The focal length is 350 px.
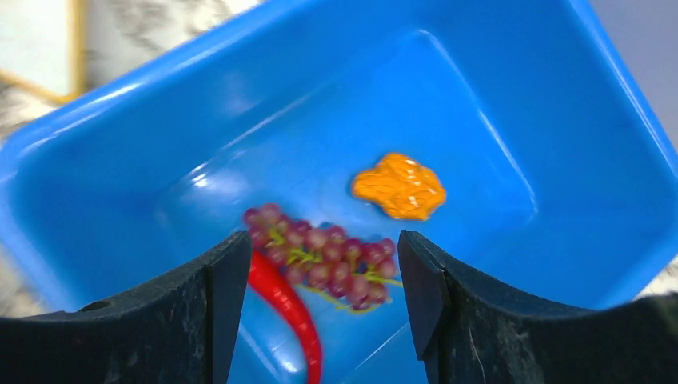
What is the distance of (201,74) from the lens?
7.81 inches

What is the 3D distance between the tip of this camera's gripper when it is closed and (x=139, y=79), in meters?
0.13

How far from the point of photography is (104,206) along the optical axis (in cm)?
23.3

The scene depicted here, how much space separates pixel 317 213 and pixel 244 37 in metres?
0.17

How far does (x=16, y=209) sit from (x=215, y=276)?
14.2cm

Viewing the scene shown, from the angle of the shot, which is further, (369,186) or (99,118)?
(369,186)

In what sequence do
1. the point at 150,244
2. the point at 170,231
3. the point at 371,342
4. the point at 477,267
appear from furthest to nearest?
the point at 477,267 → the point at 371,342 → the point at 170,231 → the point at 150,244

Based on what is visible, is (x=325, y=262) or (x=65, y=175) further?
(x=325, y=262)

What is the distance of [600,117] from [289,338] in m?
0.32

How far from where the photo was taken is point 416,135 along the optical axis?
1.143 ft

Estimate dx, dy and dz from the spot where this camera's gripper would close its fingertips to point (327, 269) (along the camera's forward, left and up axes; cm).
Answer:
(13.7, 0.5, -4.3)

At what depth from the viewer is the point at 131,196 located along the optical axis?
267 millimetres

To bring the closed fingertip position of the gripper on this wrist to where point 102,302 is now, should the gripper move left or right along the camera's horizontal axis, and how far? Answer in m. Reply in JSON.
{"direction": "left", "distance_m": 0.047}

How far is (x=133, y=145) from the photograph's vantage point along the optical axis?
21.8cm

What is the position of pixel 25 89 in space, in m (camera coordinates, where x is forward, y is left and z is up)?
(0.278, 0.256, 0.085)

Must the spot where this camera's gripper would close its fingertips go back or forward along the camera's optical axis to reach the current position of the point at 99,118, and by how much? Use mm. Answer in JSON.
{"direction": "forward", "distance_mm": 30}

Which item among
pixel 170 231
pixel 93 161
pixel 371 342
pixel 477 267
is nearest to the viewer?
pixel 93 161

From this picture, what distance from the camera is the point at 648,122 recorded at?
26.0 centimetres

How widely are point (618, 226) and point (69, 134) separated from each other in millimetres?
401

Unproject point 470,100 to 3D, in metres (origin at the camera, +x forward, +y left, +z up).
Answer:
(0.363, -0.136, 0.099)

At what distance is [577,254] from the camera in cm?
30.1

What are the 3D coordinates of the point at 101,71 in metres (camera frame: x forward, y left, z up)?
(0.292, 0.204, 0.104)

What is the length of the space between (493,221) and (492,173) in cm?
5.1

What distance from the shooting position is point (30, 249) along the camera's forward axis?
16.9cm

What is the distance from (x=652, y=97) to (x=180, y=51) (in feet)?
1.31

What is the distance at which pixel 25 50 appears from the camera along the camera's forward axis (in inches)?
9.35

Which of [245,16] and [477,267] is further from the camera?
[477,267]
